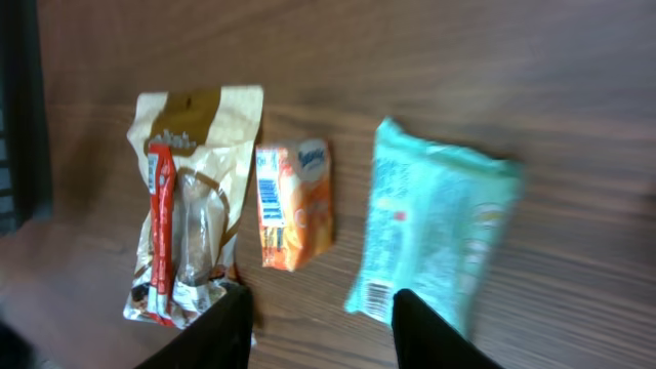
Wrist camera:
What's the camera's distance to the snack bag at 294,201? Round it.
0.19 metres
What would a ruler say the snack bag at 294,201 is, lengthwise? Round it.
0.07 metres
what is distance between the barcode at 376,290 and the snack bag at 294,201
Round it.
0.07 metres
